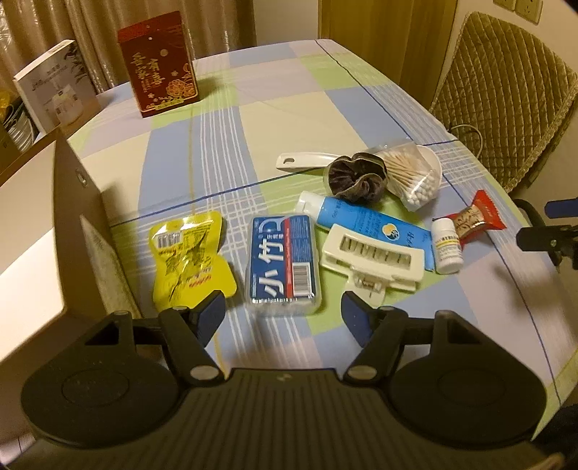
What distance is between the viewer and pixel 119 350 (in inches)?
2.37

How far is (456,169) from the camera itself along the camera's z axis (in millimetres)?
299

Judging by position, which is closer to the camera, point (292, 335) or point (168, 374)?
point (168, 374)

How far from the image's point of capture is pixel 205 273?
8.18 inches

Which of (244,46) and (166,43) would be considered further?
(244,46)

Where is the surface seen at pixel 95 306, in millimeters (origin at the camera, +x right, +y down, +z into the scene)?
(-110, 45, 125)

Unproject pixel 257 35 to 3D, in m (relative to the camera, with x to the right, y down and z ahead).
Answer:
(-0.138, -1.007, 1.124)

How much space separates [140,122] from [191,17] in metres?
1.11

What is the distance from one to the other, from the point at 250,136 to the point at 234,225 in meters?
0.14

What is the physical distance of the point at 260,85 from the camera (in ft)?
1.39

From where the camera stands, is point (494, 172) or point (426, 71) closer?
point (494, 172)

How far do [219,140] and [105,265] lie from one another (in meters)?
0.22

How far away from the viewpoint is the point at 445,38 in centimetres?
61.3

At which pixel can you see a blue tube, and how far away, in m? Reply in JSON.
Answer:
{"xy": [361, 221], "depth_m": 0.232}

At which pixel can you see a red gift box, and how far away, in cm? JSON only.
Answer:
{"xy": [159, 81], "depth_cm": 34.9}

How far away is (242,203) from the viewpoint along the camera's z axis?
277 millimetres

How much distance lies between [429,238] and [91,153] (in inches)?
19.64

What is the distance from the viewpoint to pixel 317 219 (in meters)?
0.24

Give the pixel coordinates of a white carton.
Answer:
(54, 94)

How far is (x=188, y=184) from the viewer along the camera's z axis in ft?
0.97

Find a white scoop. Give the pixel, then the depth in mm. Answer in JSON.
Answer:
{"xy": [307, 161], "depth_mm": 292}

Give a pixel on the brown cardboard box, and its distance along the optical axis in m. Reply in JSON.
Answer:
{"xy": [78, 231], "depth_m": 0.156}

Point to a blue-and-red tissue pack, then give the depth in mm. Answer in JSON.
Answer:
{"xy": [283, 264], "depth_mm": 201}
